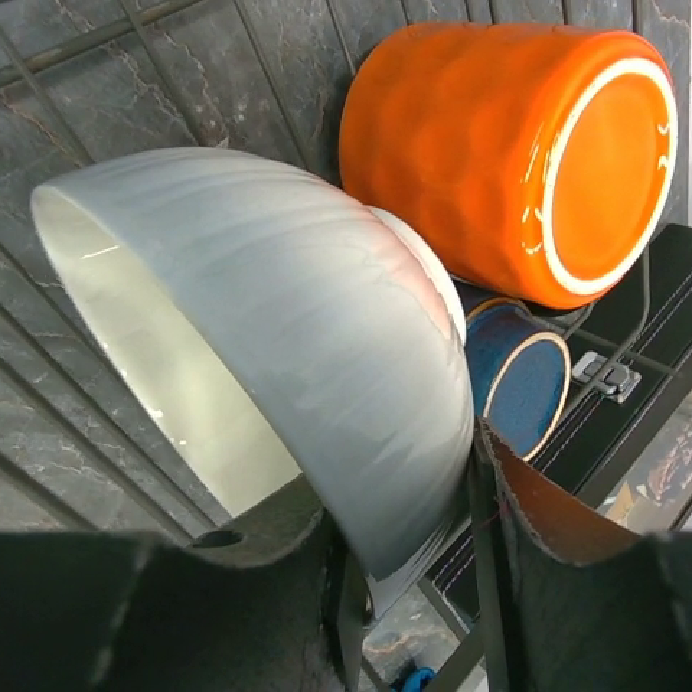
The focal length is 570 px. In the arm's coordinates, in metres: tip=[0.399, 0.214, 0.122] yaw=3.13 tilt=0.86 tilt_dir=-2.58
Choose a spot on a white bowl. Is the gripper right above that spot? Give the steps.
White bowl: at (281, 335)
Where the gripper would land: (231, 317)
Gap right in the picture ≈ -0.050 m, ignoring height (the point only appears right of the landing spot because of the viewpoint)
Gap up in the picture ≈ 0.049 m, ignoring height (the point only appears below the landing spot because of the viewpoint)
Picture right, in the arm's axes = (cos(yaw), sin(yaw)) = (cos(3.13), sin(3.13)) = (-1.000, 0.012)
Picture up, in the arm's axes = (-sin(yaw), cos(yaw)) = (-0.012, -1.000)
Move = gap right × picture right + gap up × picture up = -0.050 × (-1.000, 0.012) + 0.049 × (-0.012, -1.000) = (0.049, -0.050) m
Target = tip + move = (0.399, 0.214) + (0.049, -0.050) = (0.448, 0.164) m
Distance to move = √(0.049² + (-0.050)²) = 0.070 m
Lined up (within 0.02 m)? 0.070 ≥ 0.02, so no
